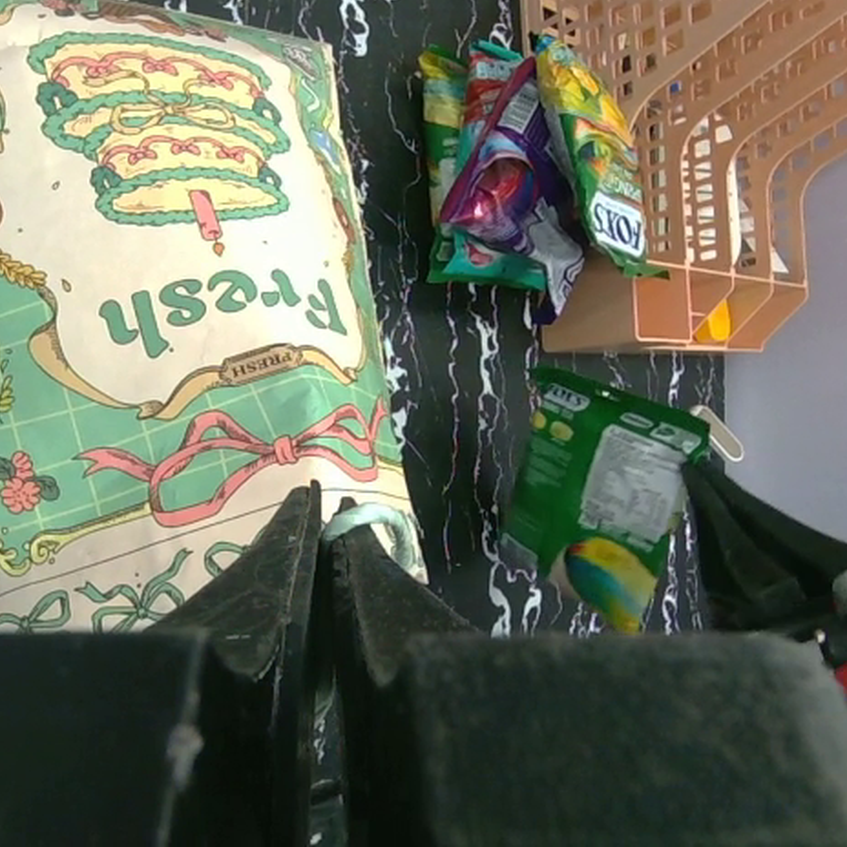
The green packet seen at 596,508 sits 0.49 m from the camera.
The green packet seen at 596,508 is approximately 0.11 m in width.
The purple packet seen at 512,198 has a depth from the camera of 0.47 m.
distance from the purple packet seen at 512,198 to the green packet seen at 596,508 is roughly 0.22 m
